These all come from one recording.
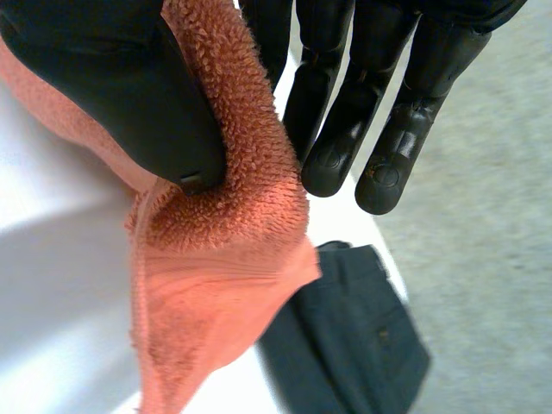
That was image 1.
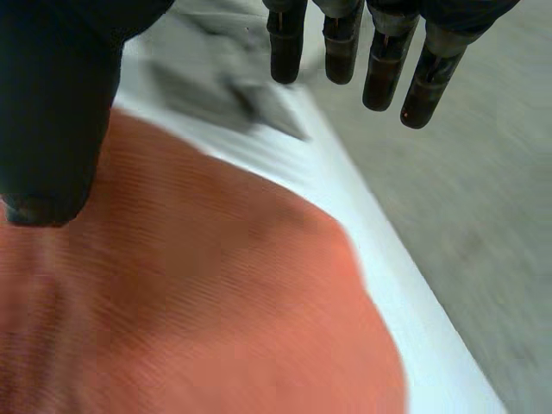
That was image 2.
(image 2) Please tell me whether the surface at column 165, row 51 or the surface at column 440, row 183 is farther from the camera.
The surface at column 440, row 183 is farther.
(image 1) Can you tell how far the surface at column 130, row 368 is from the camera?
Its depth is about 241 millimetres.
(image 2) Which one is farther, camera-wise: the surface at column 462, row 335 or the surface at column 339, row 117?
Looks like the surface at column 339, row 117.
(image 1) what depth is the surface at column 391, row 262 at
Its depth is about 713 millimetres.
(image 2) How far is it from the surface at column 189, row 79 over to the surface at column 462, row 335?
About 603 millimetres apart.
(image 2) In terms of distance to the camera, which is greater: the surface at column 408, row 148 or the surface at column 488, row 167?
The surface at column 408, row 148 lies farther out.
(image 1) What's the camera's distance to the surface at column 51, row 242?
The depth is 231 millimetres.
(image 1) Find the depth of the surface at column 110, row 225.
Roughly 268 millimetres.
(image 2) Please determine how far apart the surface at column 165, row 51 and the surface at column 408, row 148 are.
519 millimetres or so.
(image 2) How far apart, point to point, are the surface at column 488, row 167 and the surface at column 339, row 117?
Roughly 345 millimetres in a straight line.
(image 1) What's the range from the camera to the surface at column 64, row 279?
Depth: 228 millimetres.
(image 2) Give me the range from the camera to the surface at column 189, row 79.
397 millimetres from the camera.
